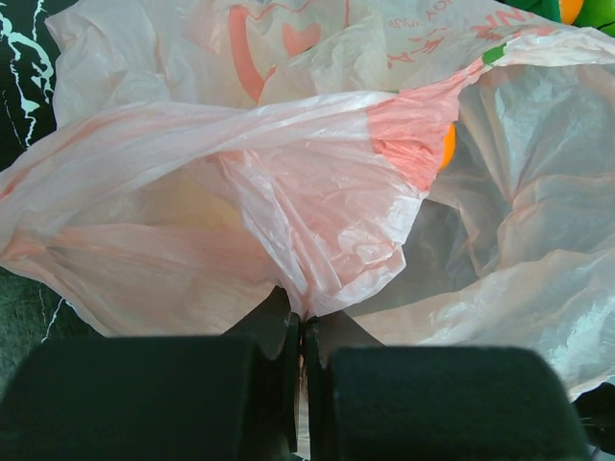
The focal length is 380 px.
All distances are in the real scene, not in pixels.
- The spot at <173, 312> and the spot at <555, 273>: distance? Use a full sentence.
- Going straight from the spot at <173, 312> to the spot at <555, 273> covers 0.205 m.
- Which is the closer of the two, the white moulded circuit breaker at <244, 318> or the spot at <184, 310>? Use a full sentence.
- No white moulded circuit breaker in view, so I can't say.
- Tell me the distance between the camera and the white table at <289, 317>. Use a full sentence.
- This photo doesn't show any white table.
